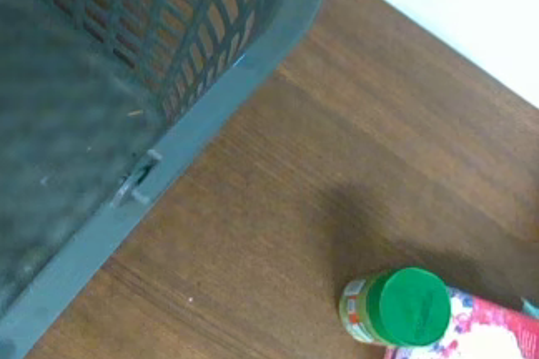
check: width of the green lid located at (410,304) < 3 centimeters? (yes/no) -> No
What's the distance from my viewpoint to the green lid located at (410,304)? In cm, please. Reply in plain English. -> About 44.9 centimeters.
